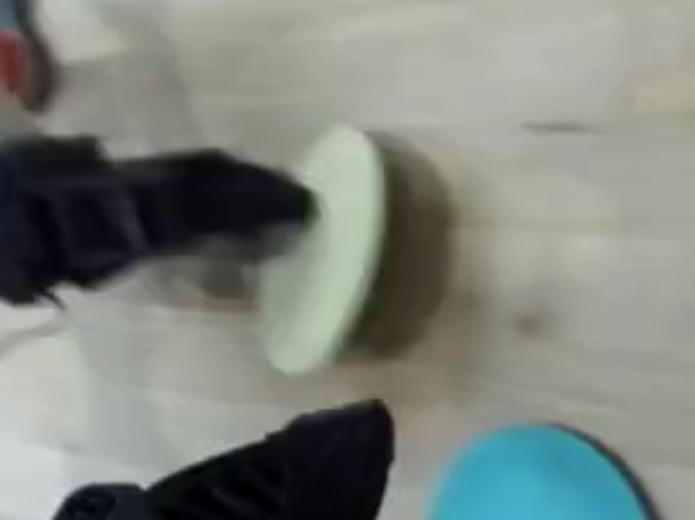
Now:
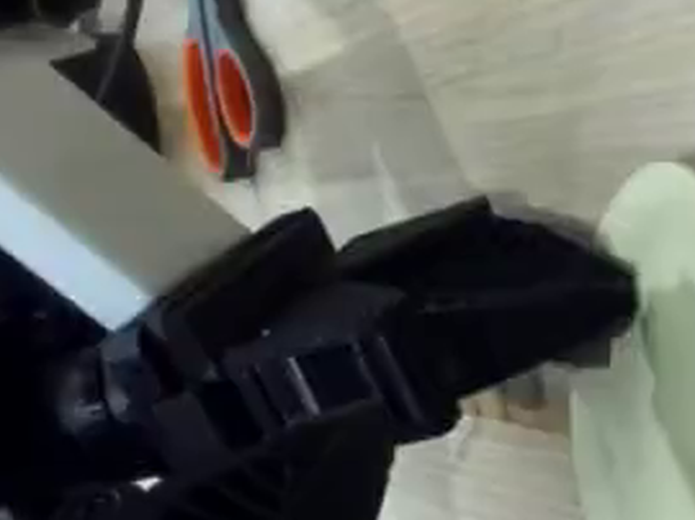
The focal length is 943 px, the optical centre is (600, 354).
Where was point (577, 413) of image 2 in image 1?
[272, 281]
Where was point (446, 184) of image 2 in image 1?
[188, 140]
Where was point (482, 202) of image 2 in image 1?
[215, 150]
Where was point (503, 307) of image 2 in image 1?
[234, 188]
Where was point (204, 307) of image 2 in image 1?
[36, 154]
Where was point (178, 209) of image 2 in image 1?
[5, 107]
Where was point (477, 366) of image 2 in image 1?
[213, 219]
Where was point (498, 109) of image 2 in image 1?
[236, 98]
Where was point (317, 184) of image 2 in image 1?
hidden
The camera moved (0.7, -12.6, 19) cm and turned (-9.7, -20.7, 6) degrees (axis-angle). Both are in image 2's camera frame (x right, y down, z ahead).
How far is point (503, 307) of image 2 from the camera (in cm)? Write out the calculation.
Match in image 1: (234, 188)
Lens distortion: small
Without the rotation = (234, 188) rotated by (9.7, 20.7, -6) degrees = (562, 55)
Shift in y = 55 - 307 = -252 px
Pixels from centre = 55 - 354 = -299 px
Depth = (focal length × move down - pixels from centre × move ahead) / shift = (943 × (-12.6) - (-299) × 19) / (-252) = (-11881.8 - (-5681)) / (-252) = -6200.8 / (-252) = 24.6 cm
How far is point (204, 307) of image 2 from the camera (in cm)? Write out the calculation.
Match in image 1: (36, 154)
Lens distortion: small
Without the rotation = (36, 154) rotated by (9.7, 20.7, -6) degrees = (394, 57)
Shift in y = 57 - 307 = -250 px
Pixels from centre = 57 - 354 = -297 px
Depth = (focal length × move down - pixels from centre × move ahead) / shift = (943 × (-12.6) - (-297) × 19) / (-250) = (-11881.8 - (-5643)) / (-250) = -6238.8 / (-250) = 25.0 cm
